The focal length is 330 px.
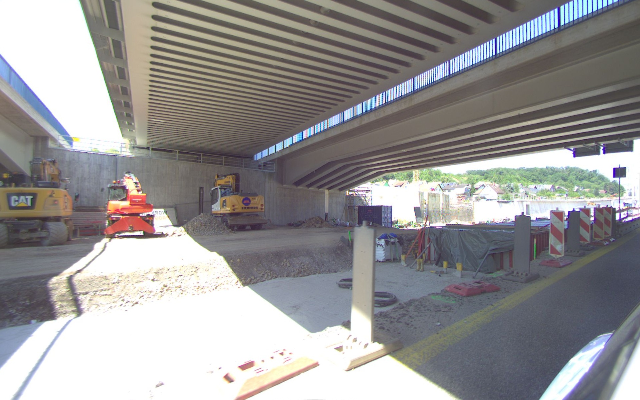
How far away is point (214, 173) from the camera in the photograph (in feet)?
102

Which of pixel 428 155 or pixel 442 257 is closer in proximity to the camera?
pixel 442 257

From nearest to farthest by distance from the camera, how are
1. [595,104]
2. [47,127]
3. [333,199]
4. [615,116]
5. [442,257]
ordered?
1. [442,257]
2. [595,104]
3. [615,116]
4. [47,127]
5. [333,199]

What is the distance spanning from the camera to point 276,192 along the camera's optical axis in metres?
35.7

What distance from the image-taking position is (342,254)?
1316 cm

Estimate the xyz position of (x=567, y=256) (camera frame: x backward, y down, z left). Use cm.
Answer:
(-852, 150, -649)

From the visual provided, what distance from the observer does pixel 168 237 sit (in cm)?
1698

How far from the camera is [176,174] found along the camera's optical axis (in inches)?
1136

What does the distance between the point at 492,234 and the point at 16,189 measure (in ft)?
61.2

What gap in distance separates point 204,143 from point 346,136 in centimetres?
1245

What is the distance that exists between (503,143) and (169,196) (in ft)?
83.8

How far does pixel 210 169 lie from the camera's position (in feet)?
101

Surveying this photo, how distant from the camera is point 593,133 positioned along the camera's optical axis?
1709cm

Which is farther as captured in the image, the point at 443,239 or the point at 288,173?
the point at 288,173

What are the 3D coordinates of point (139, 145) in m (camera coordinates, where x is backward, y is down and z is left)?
(-27.11, -4.02, 14.41)

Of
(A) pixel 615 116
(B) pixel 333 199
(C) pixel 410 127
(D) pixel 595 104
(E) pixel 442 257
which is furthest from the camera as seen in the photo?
(B) pixel 333 199

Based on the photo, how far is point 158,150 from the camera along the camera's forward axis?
3217 cm

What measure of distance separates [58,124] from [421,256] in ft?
90.7

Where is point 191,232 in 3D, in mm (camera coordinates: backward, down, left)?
(-18261, 1938, 6880)

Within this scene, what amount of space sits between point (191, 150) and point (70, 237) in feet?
56.4

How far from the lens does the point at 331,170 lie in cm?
3216

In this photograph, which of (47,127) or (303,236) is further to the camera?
(47,127)

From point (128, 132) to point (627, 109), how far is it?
33.3m
